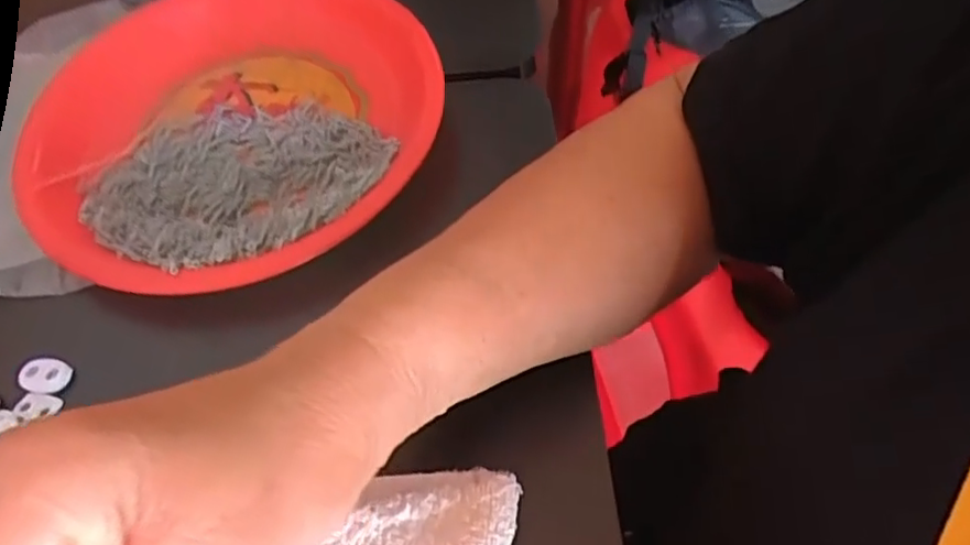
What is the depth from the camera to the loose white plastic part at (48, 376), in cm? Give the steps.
Edges: (17, 376), (72, 376)
Physical span across the view ≈ 2.5 cm
Span in the image = 72 − 17 = 55 px
Focal length ≈ 680 px
Distance from the camera = focal length × physical span / span in the image = 680 × 2.5 / 55 = 30.9 cm
